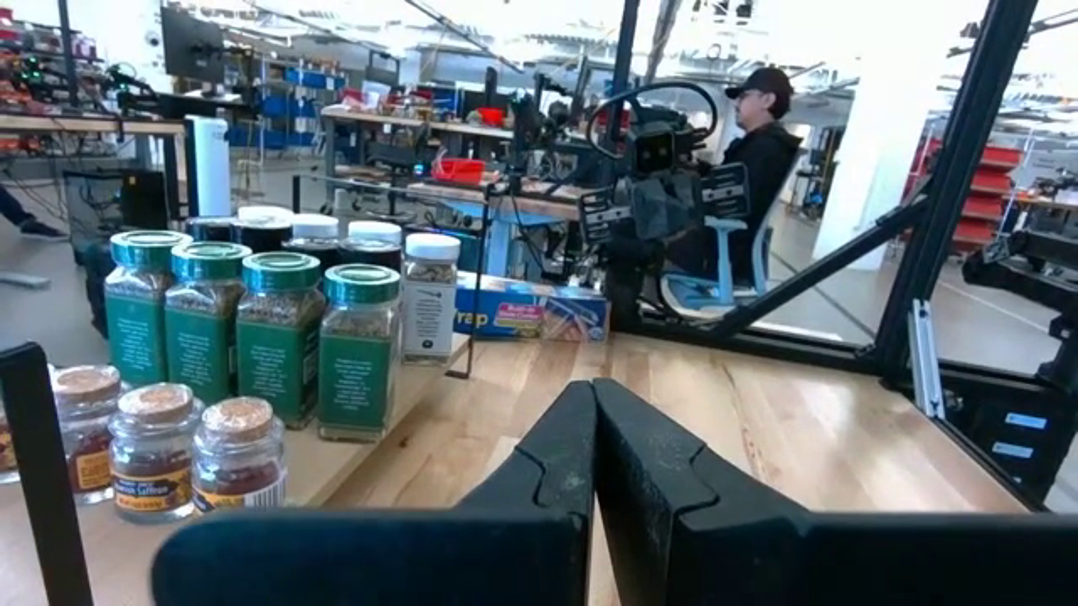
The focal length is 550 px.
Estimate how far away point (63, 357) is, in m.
2.083
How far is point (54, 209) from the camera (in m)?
3.327
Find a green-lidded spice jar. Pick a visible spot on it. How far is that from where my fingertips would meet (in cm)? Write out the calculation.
Where the fingertips would meet: pixel (593, 402), depth ≈ 11.0 cm
Green-lidded spice jar: pixel (361, 322), depth ≈ 32.5 cm
Forward = object depth - fingertip depth = 32.5 - 11.0 = 21.5 cm
Right of the fingertips ≈ -11.8 cm
Down from the fingertips ≈ -1.0 cm
Distance = √(forward² + right² + down²) = √(21.5² + (-11.8)² + (-1.0)²) = 24.5 cm
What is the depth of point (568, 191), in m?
2.314
